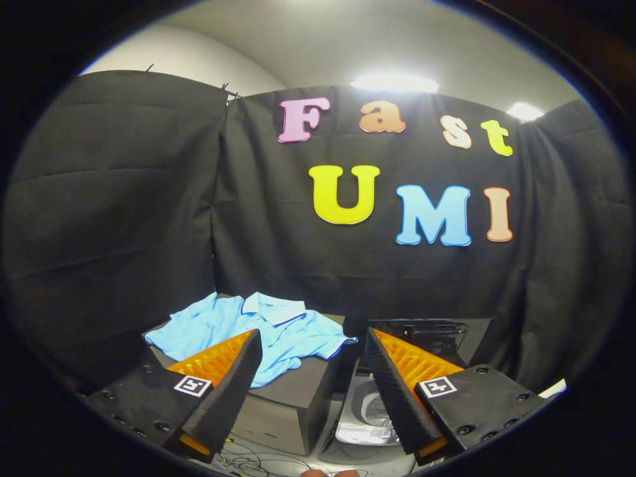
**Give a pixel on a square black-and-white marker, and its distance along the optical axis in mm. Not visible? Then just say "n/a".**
(192, 385), 56mm

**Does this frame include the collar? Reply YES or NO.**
YES

